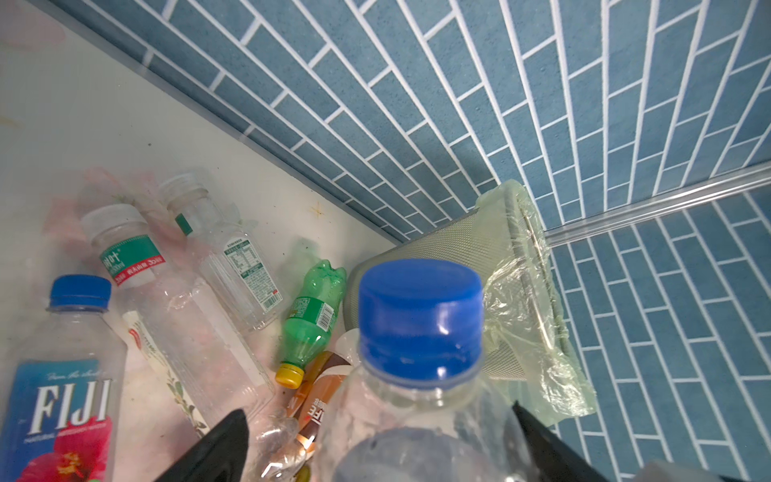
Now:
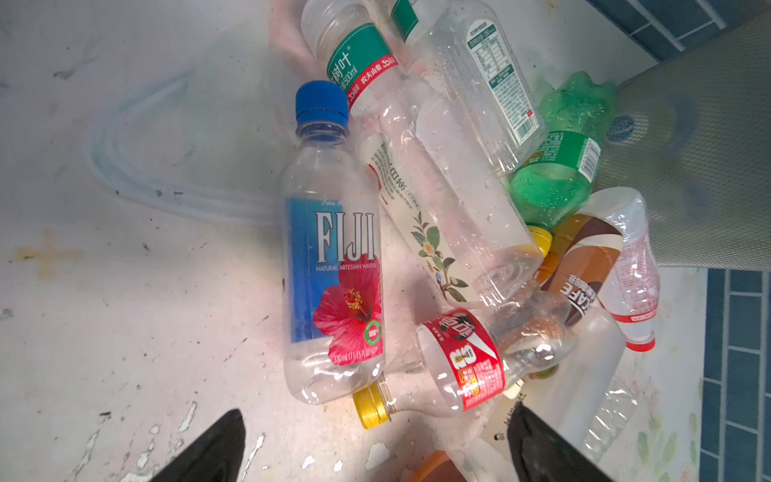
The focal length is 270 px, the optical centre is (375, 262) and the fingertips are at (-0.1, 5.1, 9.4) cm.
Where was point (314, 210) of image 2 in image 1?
[37, 386]
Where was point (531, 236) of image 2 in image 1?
[269, 378]
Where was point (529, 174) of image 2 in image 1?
[287, 325]
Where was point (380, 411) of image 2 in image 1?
out of view
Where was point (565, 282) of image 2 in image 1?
[311, 405]
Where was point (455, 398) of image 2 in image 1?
out of view
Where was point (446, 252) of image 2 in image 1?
[188, 401]
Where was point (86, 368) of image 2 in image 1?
out of view
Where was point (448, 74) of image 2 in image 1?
[208, 268]
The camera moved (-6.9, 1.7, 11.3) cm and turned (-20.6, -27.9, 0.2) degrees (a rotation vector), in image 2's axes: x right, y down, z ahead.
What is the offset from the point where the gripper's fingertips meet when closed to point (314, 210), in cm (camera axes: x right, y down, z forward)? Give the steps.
Match in image 1: (37, 386)
Lens distortion: small, but non-square pixels can throw off triangulation
Depth ≈ 13.6 cm
Right of the camera = (x − centre x) × depth ÷ focal length = (314 − 375) × 13.6 ÷ 270 = -3.1 cm
Down from the camera = (y − centre y) × depth ÷ focal length = (210 − 262) × 13.6 ÷ 270 = -2.6 cm
From the fingertips = (right, down, depth) − fingertips = (-3.1, -2.6, 13.6) − (-0.1, 5.1, 9.4) = (-3.0, -7.7, 4.2) cm
Between the fingers? no
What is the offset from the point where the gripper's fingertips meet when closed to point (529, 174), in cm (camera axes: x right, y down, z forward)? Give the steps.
Match in image 1: (287, 325)
Lens distortion: small
Without the rotation = (287, 325) rotated by (20.6, 27.9, -0.2) degrees = (424, 224)
Disparity in x = 424 − 529 = -105 px
Pixels from centre = 424 − 375 = 49 px
Depth = (focal length × move right − pixels from centre × move ahead) ÷ disparity = (270 × (-6.9) − 49 × 11.3) ÷ (-105) = (-1863 − 553.7) ÷ (-105) = -2416.7 ÷ (-105) = 23.0 cm
Right of the camera ≈ 13.1 cm
Down from the camera ≈ -7.0 cm
From the fingertips = (right, down, depth) − fingertips = (13.1, -7.0, 23.0) − (-0.1, 5.1, 9.4) = (13.2, -12.1, 13.6) cm
Between the fingers? no
